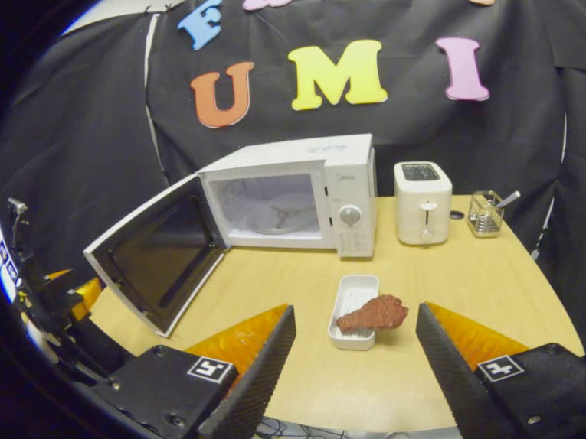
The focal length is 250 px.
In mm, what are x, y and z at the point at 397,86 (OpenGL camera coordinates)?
(340, 537, -676)

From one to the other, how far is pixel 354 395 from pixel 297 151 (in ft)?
1.822

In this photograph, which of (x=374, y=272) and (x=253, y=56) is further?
(x=253, y=56)

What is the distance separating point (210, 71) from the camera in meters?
0.851

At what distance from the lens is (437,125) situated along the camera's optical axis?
26.65 inches

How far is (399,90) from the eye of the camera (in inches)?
26.79

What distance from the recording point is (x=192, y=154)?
3.476 ft

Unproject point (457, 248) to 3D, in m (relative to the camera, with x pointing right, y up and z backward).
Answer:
(0.374, -0.081, -0.464)

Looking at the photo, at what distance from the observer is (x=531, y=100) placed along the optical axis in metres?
0.442

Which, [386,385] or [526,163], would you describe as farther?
[526,163]

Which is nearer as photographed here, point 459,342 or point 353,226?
point 459,342

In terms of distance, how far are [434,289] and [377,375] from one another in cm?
22.2

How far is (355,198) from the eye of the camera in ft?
1.456

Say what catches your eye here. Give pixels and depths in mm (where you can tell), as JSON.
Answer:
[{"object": "round light wooden table", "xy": [512, 292], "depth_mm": 293}, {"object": "reddish-brown drumstick-shaped food", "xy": [374, 313], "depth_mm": 302}, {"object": "white microwave oven", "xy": [294, 196]}]

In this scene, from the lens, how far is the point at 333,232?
0.531 meters

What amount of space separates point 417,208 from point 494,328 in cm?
32.9

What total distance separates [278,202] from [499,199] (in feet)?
2.111

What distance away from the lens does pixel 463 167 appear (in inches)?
27.64
